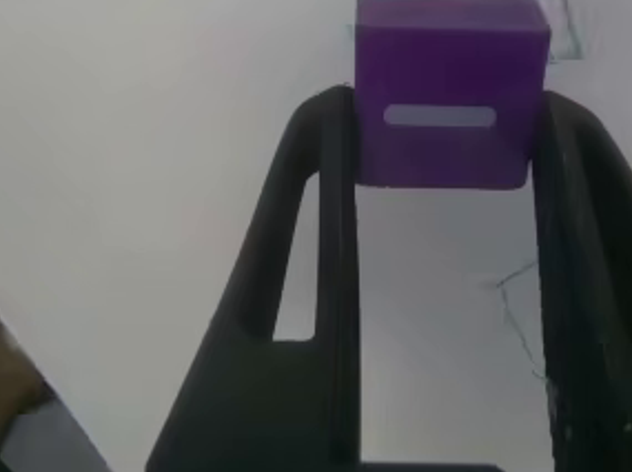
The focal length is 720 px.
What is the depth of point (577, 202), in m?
0.095
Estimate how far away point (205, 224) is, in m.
0.218
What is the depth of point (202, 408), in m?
0.073
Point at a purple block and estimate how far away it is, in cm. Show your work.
Pixel: (451, 47)
Edges: (356, 88), (543, 92)
Span in pixels = sqrt((543 - 356)^2 + (92 - 88)^2) = 187 px
Physical span ≈ 3.0 cm
Distance from the camera = focal length * physical span / span in pixels = 720 * 3.0 / 187 = 11.6 cm
